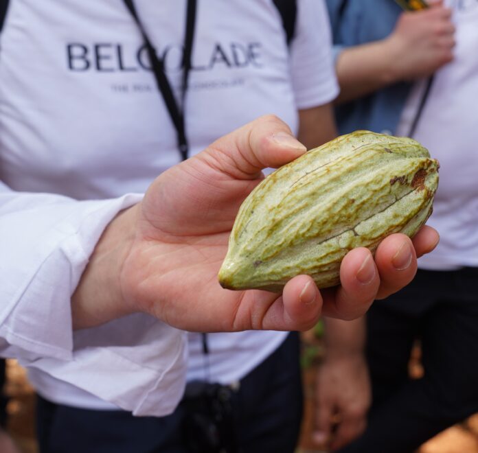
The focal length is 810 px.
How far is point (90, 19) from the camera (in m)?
0.514
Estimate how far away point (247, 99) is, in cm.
54.8
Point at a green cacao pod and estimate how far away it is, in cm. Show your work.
Position in the image: (329, 211)
Edges: (220, 268), (428, 155)
Apparent size = sqrt((428 - 220)^2 + (268 - 155)^2) = 237 px
True size ≈ 13.0 cm
Depth = focal length * true size / apparent size = 810 * 13.0 / 237 = 44.4 cm
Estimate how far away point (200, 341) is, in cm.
55.7
